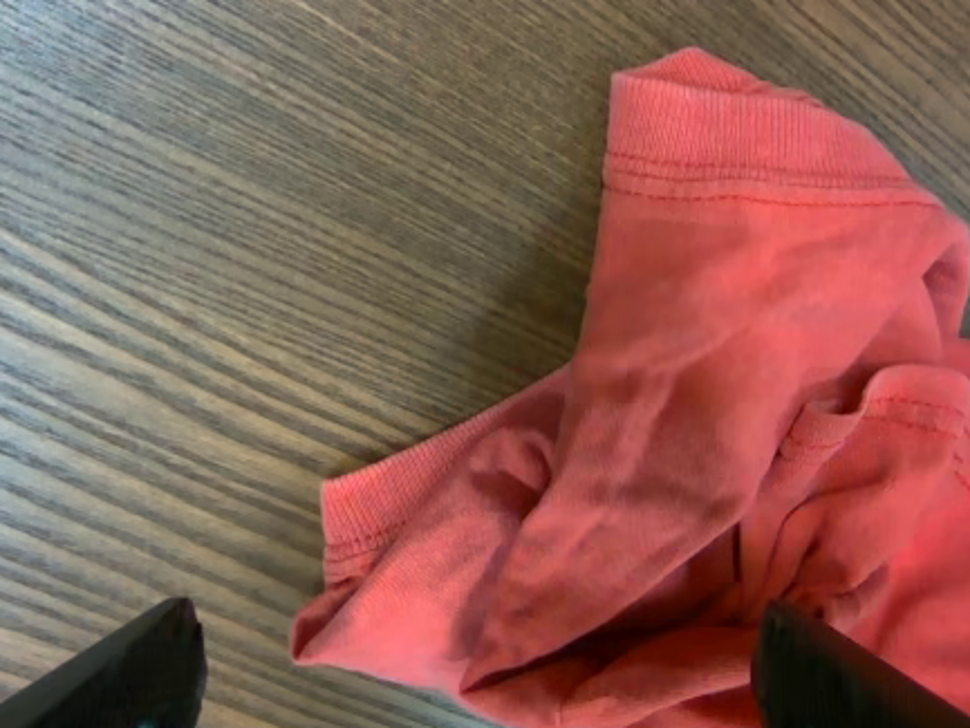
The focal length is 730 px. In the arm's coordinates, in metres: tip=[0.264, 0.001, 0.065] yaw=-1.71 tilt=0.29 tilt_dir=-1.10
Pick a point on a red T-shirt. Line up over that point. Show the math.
Red T-shirt: at (670, 489)
Where the gripper would land: (399, 426)
Offset right in the image: about 0.050 m
Offset up in the image: about -0.004 m
Image right, in the arm's axes = (cos(yaw), sin(yaw)) = (cos(-1.71), sin(-1.71)) = (-0.139, -0.990)
Image up, in the arm's axes = (-sin(yaw), cos(yaw)) = (0.990, -0.139)
Move = offset right * image right + offset up * image up = 0.050 * (-0.139, -0.990) + (-0.004) * (0.990, -0.139) = (-0.011, -0.049) m
Target = tip + move = (0.264, 0.001) + (-0.011, -0.049) = (0.253, -0.048) m
Distance to move = sqrt((-0.011)^2 + (-0.049)^2) = 0.050 m
Lined up before the move (within 0.02 m)? 0.050 >= 0.02, so no
